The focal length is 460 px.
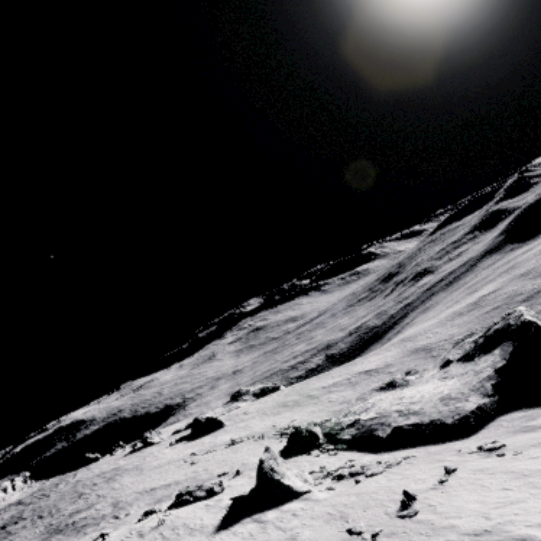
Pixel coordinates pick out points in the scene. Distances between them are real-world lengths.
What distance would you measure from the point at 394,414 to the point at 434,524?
20033 mm

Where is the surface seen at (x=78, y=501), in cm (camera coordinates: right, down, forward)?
(-2054, 2560, 5869)

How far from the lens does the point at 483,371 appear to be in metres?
41.1

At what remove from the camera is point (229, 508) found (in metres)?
29.6

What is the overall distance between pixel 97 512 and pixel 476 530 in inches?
1545

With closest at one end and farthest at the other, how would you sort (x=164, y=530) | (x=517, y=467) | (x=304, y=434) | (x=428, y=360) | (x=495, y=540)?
(x=495, y=540), (x=517, y=467), (x=164, y=530), (x=304, y=434), (x=428, y=360)

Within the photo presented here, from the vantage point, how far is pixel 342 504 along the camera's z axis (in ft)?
85.2

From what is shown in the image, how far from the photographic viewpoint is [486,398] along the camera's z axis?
36335 mm

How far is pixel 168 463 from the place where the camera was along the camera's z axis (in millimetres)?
58432

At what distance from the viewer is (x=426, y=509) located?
71.8ft

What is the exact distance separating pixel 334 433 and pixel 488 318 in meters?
39.7

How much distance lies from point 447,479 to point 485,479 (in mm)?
2071

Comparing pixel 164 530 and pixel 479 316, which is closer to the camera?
pixel 164 530

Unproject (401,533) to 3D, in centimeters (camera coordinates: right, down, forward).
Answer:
(586, 1134, 2038)

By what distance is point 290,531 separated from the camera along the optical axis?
78.9ft

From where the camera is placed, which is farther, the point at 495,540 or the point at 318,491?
the point at 318,491

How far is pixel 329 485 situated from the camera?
29979 millimetres

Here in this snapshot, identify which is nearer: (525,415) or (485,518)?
(485,518)

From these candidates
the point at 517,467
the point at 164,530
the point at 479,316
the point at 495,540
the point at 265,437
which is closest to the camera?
the point at 495,540

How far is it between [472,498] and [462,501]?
494 millimetres

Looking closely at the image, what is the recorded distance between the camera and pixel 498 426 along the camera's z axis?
1273 inches

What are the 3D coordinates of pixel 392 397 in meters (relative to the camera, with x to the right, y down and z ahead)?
(13.52, 13.58, 49.50)

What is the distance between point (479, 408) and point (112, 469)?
5436 centimetres
